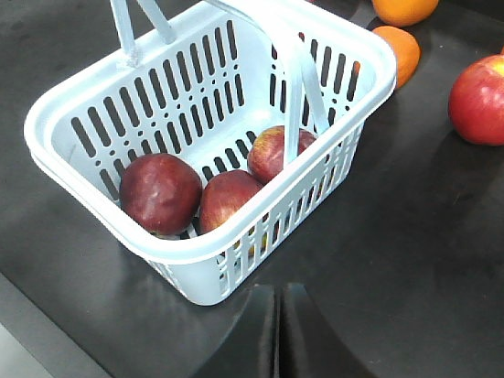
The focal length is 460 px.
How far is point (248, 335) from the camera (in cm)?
9.0
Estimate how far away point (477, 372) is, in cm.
37.7
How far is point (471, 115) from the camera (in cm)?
46.1
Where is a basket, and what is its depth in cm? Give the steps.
Position in the image: (376, 53)
Opposite edges: (116, 26), (322, 201)
Size in the image = √((322 - 116)² + (201 - 26)²) = 270 px
True size ≈ 22.6 cm
Depth = focal length × true size / size in the image = 460 × 22.6 / 270 = 38.5 cm
